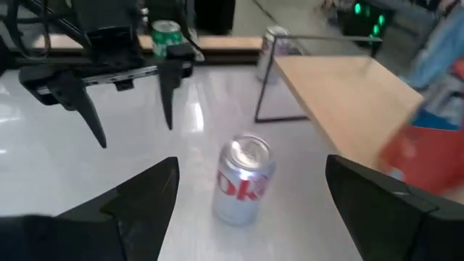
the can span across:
6 cm.
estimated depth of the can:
25 cm.
